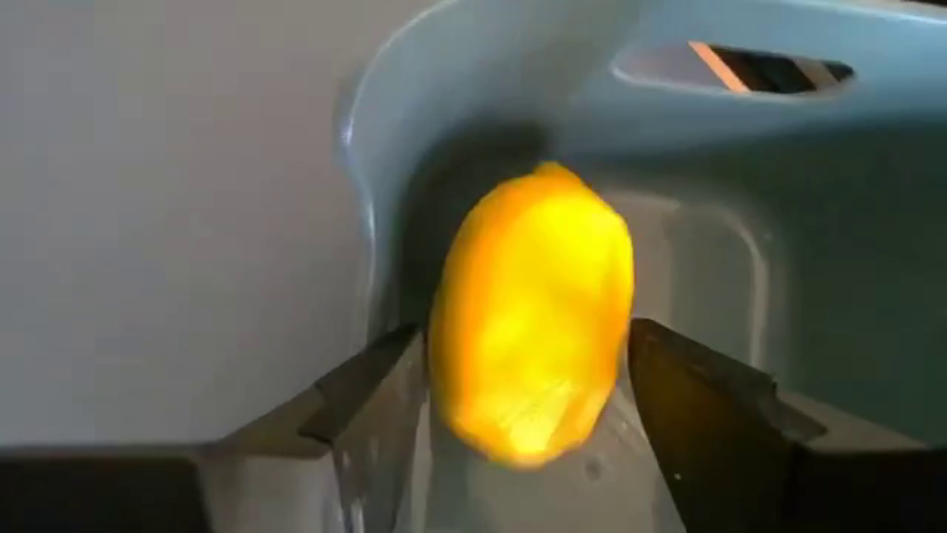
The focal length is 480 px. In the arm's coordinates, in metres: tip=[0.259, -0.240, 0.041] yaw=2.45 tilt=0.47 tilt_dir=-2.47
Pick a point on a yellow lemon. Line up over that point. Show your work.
Yellow lemon: at (533, 310)
Going straight down, the gripper lands at: (513, 351)
Gap right in the picture ≈ 0.005 m
Gap up in the picture ≈ 0.009 m
Picture right, in the arm's axes = (cos(yaw), sin(yaw)) = (cos(2.45), sin(2.45)) = (-0.770, 0.638)
Picture up, in the arm's axes = (-sin(yaw), cos(yaw)) = (-0.638, -0.770)
Move = gap right · picture right + gap up · picture up = 0.005 · (-0.770, 0.638) + 0.009 · (-0.638, -0.770) = (-0.010, -0.004) m
Target = tip + move = (0.259, -0.240) + (-0.010, -0.004) = (0.249, -0.244) m
Length of the move = √((-0.010)² + (-0.004)²) = 0.011 m
Lined up already (within 0.02 m)? 0.011 < 0.02, so yes
